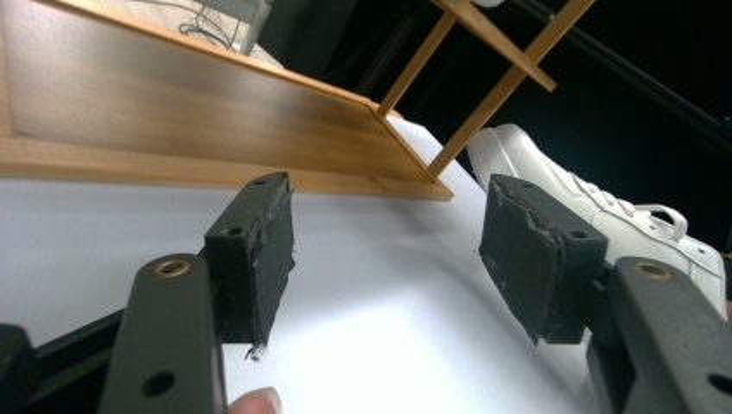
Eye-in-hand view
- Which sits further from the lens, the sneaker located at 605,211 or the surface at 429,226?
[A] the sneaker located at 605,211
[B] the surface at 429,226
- [B] the surface at 429,226
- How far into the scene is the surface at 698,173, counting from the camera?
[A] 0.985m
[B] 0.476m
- [A] 0.985m
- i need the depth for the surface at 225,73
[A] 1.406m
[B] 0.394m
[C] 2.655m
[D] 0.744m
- [B] 0.394m
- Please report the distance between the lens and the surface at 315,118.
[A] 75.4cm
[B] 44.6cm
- [B] 44.6cm
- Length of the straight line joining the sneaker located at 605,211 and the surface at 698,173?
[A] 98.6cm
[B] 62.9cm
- [A] 98.6cm
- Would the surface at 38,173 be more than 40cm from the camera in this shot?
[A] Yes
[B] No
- [B] No
